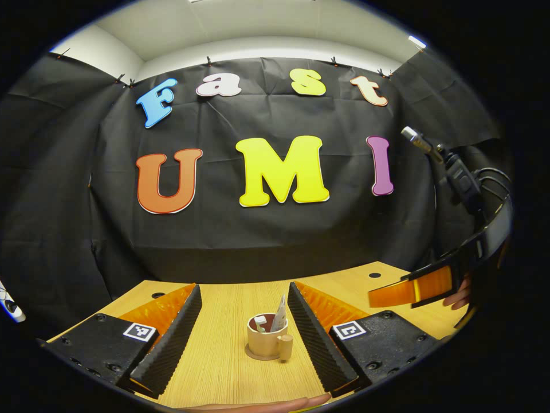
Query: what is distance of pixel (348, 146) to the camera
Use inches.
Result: 27.4
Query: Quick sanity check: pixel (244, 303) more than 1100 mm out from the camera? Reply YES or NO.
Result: NO
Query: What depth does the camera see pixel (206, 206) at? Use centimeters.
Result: 60.6
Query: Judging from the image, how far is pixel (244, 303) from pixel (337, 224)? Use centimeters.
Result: 46.4
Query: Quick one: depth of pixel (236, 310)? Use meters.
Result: 0.420
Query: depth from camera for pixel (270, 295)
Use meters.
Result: 0.522
